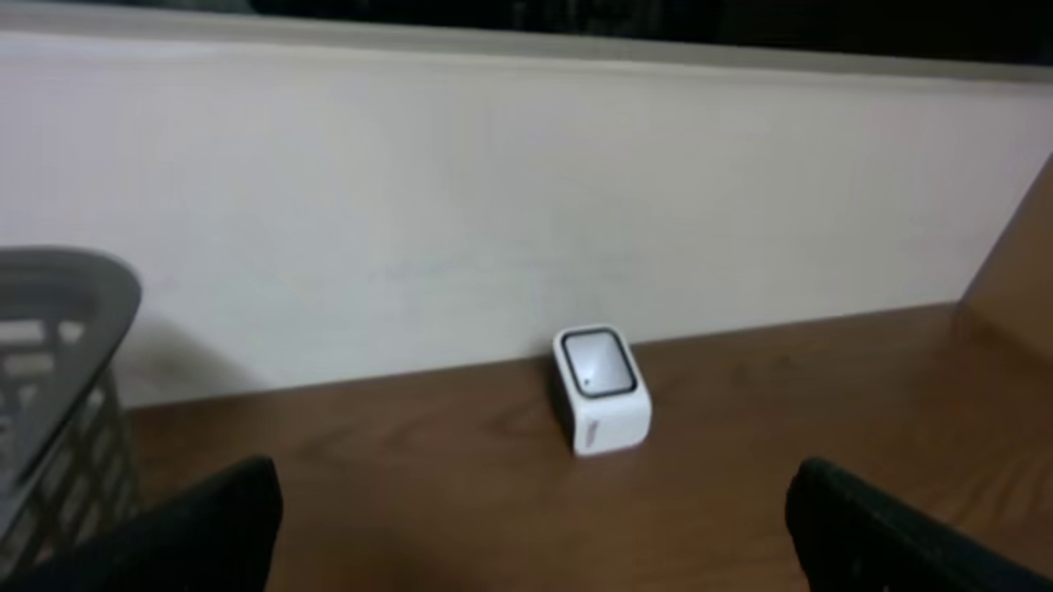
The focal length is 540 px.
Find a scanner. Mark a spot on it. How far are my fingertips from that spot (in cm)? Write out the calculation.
Where the fingertips would meet: at (524, 486), depth ≈ 9.5 cm
Scanner: at (599, 390), depth ≈ 57.1 cm
Ahead = object depth - fingertip depth = 57.1 - 9.5 = 47.6 cm
Right of the fingertips ≈ 7.5 cm
Down from the fingertips ≈ 6.5 cm
Total distance = √(ahead² + right² + down²) = √(47.6² + 7.5² + 6.5²) = 48.6 cm
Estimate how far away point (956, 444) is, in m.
0.66
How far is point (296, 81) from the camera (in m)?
0.43
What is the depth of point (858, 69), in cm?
61.2
